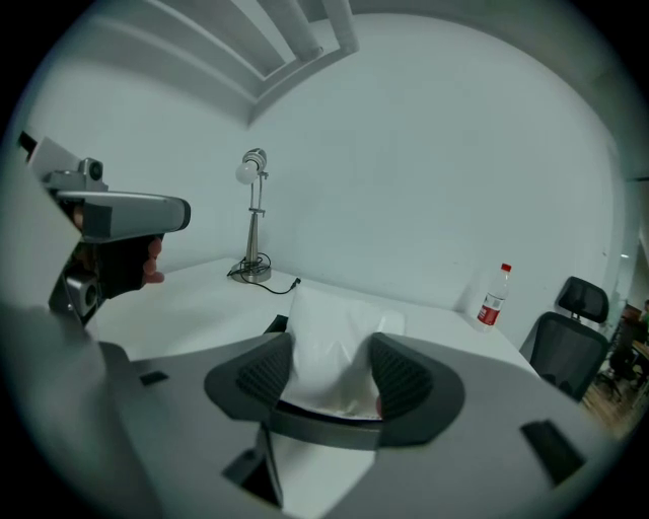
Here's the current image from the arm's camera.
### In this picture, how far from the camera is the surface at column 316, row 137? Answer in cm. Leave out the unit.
51.7

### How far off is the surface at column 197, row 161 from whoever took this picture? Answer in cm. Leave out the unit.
45.5

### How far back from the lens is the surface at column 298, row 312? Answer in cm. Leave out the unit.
11.8

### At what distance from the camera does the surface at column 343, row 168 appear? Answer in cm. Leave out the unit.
51.1

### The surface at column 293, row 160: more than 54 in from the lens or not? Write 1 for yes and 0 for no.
0

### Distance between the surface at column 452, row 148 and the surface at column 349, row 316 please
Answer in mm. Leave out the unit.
652

